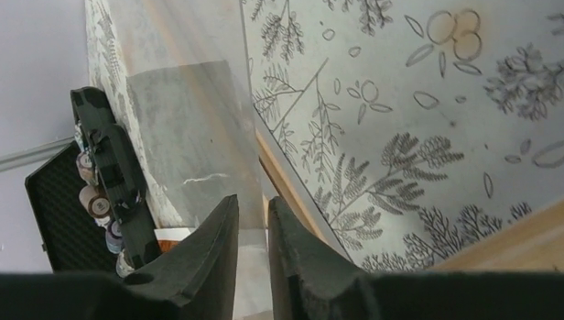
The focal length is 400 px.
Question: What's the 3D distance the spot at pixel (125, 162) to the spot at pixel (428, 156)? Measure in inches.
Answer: 20

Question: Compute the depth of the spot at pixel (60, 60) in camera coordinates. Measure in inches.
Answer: 27

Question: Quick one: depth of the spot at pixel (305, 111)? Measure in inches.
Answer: 7

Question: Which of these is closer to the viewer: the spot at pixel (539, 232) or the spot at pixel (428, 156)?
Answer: spot at pixel (539, 232)

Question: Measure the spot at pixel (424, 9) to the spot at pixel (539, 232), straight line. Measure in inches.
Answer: 3

